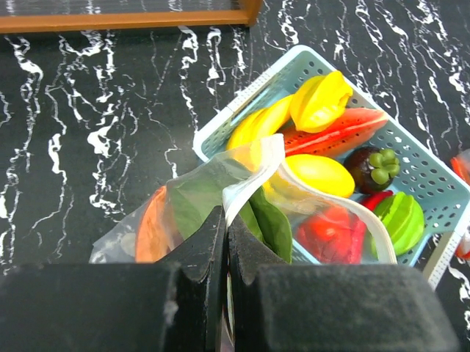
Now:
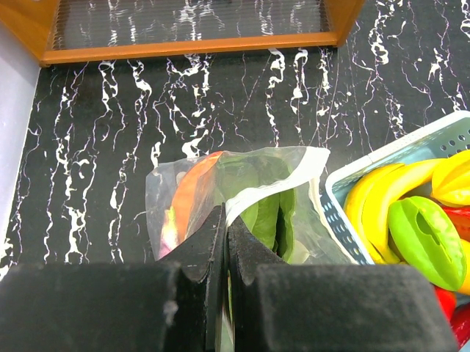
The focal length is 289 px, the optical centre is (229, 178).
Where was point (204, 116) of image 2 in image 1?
[112, 102]
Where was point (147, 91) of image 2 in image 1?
[37, 74]
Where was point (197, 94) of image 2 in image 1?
[101, 77]
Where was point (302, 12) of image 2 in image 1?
out of view
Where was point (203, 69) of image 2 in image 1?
[105, 48]
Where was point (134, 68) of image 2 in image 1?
[16, 46]
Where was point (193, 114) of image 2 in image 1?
[98, 100]
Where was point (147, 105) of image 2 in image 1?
[39, 90]
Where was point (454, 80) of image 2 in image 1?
[355, 60]
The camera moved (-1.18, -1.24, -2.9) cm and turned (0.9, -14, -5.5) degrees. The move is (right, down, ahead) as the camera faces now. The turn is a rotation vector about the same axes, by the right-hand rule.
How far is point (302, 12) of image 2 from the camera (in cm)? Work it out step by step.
Match in image 1: out of view, so can't triangulate
Depth by eye ≈ 49.3 cm
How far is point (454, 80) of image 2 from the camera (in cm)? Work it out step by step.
Match in image 1: (355, 60)
Lens distortion: small
With the camera's turn undone = (355, 60) rotated by (-0.9, 14, 5.5) degrees = (463, 65)
Disparity in y = 65 - 80 = -15 px
Pixels from centre = 65 - 178 = -113 px
Depth = (focal length · move down - pixels from centre · move ahead) / disparity = (289 · (-1.24) - (-113) · (-2.9)) / (-15) = (-358.36 - 327.7) / (-15) = -686.06 / (-15) = 45.7 cm
